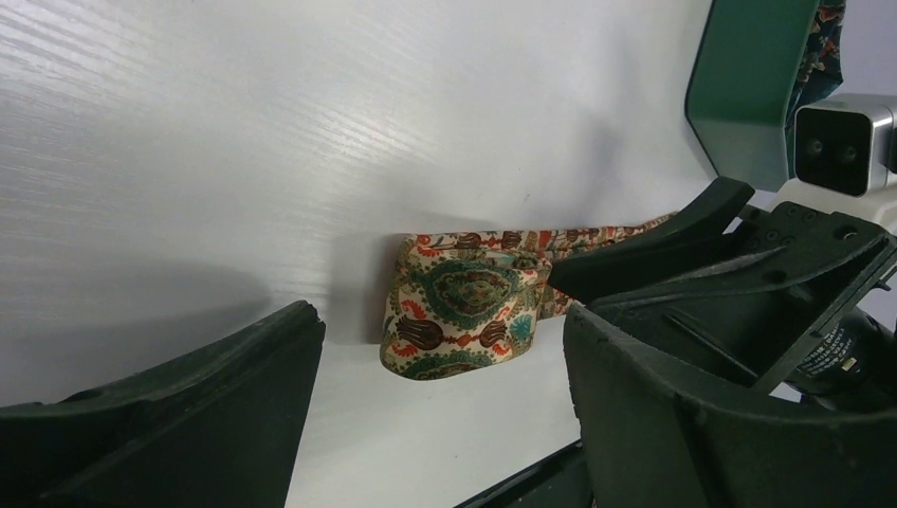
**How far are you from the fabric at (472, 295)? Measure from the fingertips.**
The gap is 1.2 in.

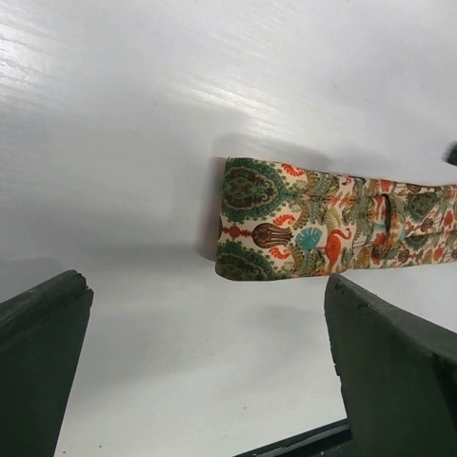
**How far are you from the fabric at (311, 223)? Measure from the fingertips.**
The gap is 2.8 in.

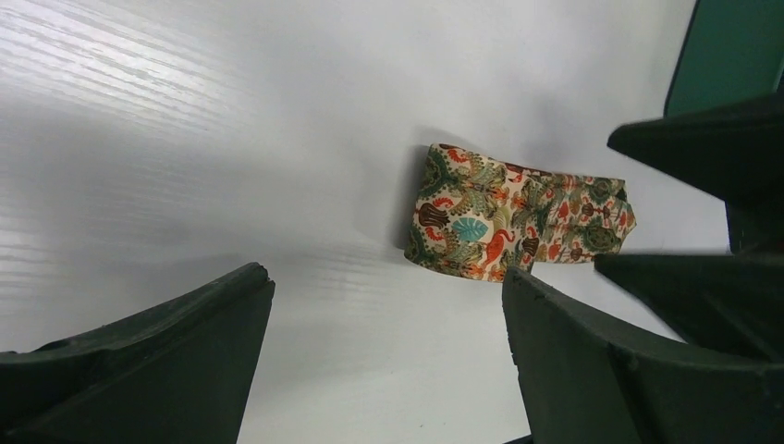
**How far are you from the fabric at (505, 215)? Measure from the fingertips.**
The gap is 3.1 in.

